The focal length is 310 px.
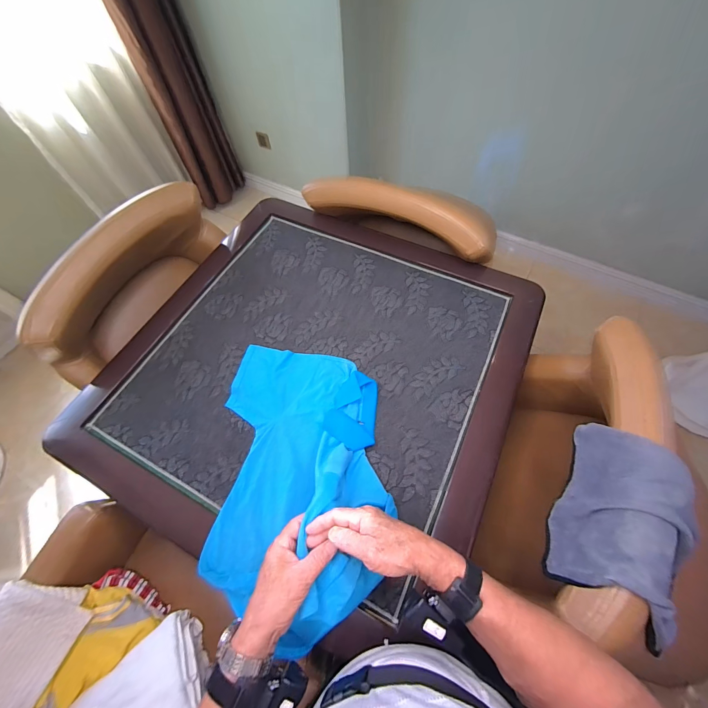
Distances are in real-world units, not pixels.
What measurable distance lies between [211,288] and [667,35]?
1.849 meters

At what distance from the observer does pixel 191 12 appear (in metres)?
1.565

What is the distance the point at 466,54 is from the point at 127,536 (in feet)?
7.498

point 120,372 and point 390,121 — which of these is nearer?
point 120,372

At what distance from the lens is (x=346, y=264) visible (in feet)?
3.090

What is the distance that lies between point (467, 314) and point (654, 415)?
1.441ft

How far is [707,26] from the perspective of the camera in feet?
3.510

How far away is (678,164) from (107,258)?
2095 mm

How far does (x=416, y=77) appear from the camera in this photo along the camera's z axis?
5.184ft

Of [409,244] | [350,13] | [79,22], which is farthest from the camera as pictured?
[79,22]

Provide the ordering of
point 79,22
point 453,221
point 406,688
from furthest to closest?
point 79,22 → point 453,221 → point 406,688

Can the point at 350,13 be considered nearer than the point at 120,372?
No

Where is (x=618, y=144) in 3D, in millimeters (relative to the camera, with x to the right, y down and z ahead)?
(1172, -931, 1392)

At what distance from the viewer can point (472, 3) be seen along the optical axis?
1318 millimetres

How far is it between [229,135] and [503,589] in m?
2.571

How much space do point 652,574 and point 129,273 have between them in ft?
4.604

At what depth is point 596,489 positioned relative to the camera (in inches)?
18.81

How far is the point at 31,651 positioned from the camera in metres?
0.628

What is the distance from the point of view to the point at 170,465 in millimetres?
686

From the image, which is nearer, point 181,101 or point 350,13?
point 350,13

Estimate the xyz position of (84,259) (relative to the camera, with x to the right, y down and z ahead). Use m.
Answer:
(-0.620, -0.217, 0.722)

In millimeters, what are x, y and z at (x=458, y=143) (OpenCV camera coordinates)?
(592, -1188, 1773)

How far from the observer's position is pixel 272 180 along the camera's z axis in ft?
7.011
